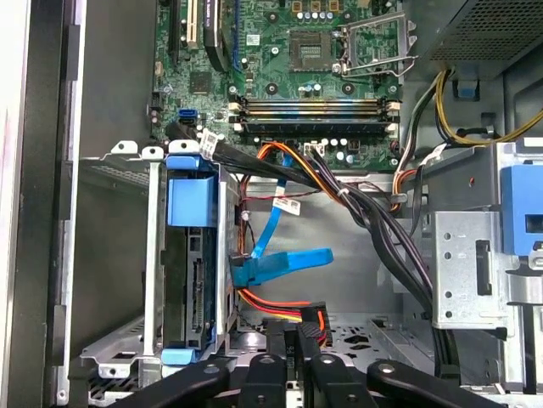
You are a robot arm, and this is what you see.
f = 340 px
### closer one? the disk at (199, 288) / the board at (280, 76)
That would be the disk.

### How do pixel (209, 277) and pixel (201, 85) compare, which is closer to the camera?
It looks like pixel (209, 277) is nearer.

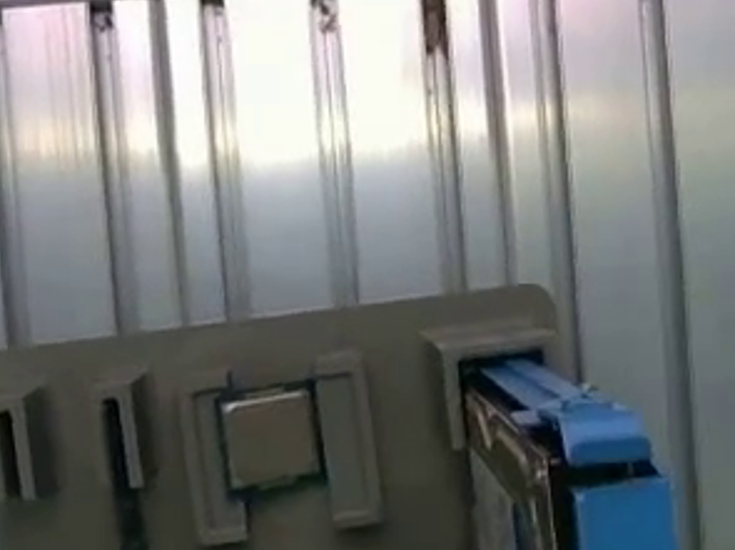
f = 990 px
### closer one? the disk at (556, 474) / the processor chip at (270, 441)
That would be the disk.

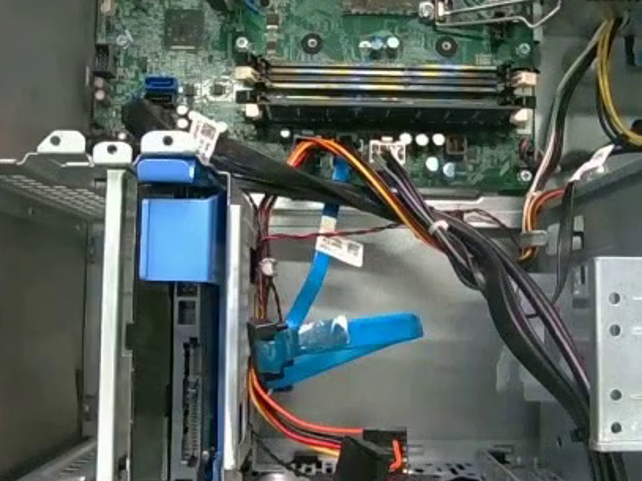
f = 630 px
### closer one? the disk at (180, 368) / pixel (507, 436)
That would be the disk at (180, 368).

